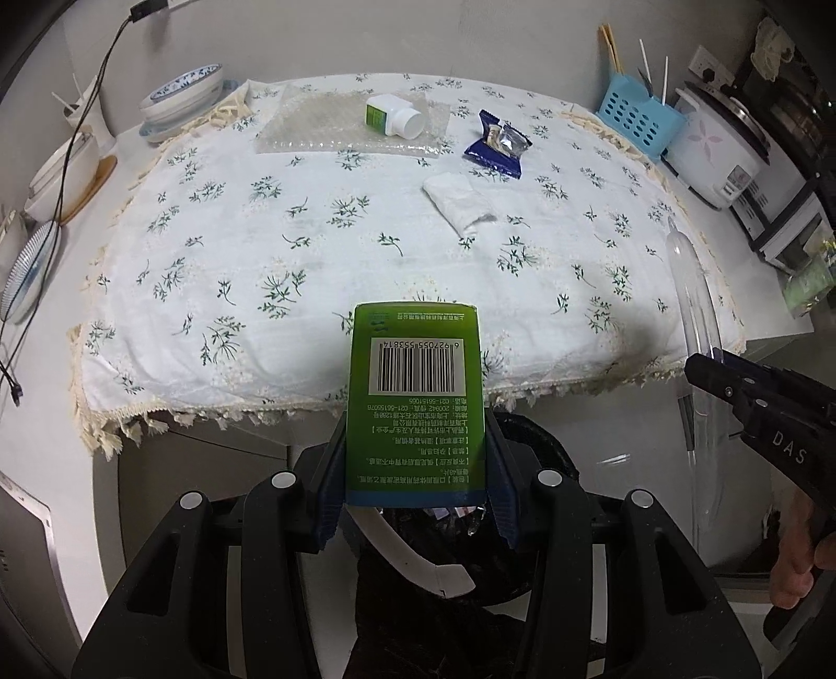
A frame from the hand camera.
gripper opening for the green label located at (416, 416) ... 1.8 inches
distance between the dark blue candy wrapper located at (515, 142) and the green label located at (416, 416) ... 14.8 inches
